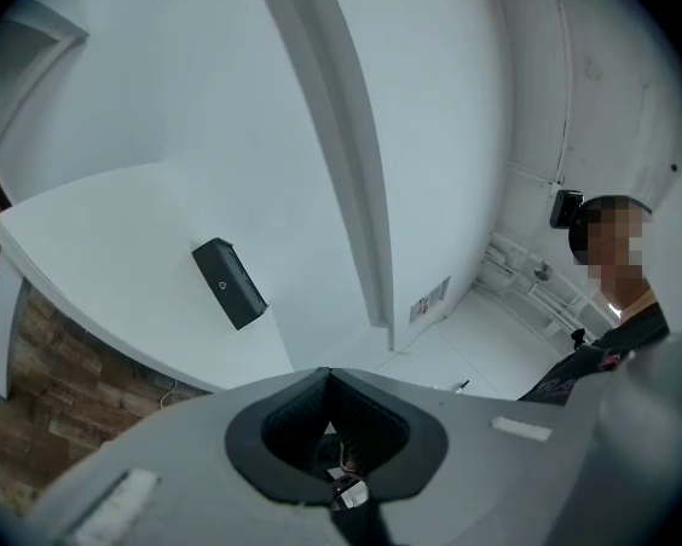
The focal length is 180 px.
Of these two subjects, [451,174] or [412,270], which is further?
[412,270]

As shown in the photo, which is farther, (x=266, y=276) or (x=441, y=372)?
(x=441, y=372)

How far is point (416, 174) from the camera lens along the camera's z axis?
73.7cm

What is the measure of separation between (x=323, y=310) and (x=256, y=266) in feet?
1.691

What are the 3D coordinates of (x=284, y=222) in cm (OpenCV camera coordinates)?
(-22.8, -21.2, 71.6)

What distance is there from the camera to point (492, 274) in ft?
5.708

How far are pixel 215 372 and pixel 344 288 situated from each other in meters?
0.891

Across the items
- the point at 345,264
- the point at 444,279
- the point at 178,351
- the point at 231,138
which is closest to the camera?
the point at 178,351

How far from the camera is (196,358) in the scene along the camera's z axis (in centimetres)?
21.4

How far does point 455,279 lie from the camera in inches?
61.63

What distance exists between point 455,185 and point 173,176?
130.2 centimetres

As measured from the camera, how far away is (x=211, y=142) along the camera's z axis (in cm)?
43.3

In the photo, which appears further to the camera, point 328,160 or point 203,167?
point 328,160

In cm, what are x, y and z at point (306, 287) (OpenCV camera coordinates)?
(-18.2, 7.7, 94.9)

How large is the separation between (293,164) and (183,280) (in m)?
0.550

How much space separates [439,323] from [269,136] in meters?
2.246

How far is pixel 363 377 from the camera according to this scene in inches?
3.69

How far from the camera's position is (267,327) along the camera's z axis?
67.4 centimetres

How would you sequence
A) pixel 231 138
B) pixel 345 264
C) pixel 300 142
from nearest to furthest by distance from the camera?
pixel 231 138 → pixel 300 142 → pixel 345 264

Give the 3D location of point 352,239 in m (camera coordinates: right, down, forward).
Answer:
(0.060, -0.175, 0.937)

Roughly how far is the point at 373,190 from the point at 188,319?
775 mm

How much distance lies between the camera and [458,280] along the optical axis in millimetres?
1638

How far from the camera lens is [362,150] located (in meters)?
0.656
